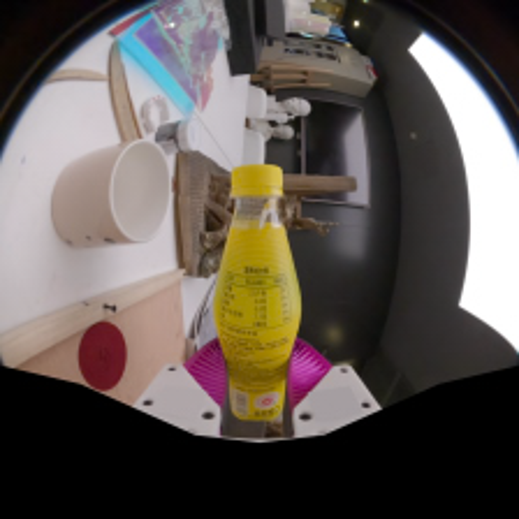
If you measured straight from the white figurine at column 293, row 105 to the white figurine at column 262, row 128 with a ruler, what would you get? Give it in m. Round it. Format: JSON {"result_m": 0.49}
